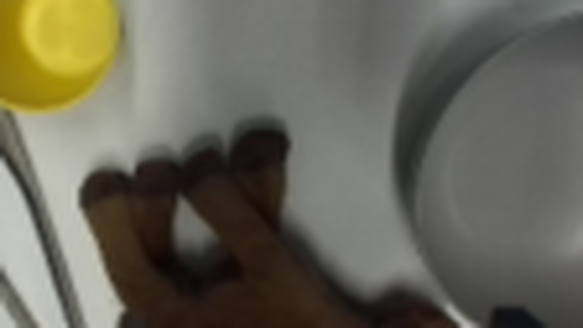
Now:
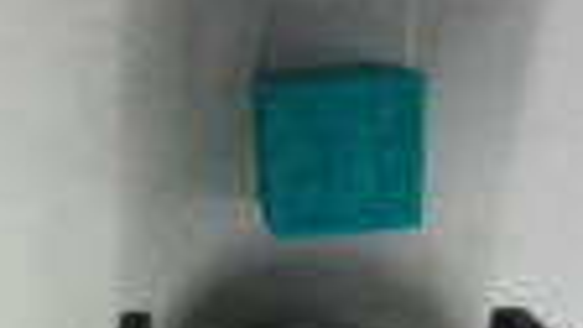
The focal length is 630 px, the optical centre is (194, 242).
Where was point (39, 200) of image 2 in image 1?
out of view
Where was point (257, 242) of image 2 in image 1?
out of view
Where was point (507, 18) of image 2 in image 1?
out of view
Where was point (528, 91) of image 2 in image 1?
out of view
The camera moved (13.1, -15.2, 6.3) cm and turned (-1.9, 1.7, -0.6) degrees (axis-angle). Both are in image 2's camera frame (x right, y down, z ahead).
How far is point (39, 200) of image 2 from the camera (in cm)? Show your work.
In image 1: out of view, so can't triangulate
Estimated depth ≈ 27.2 cm
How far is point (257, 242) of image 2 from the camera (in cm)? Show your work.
In image 1: out of view, so can't triangulate
Estimated depth ≈ 27.7 cm
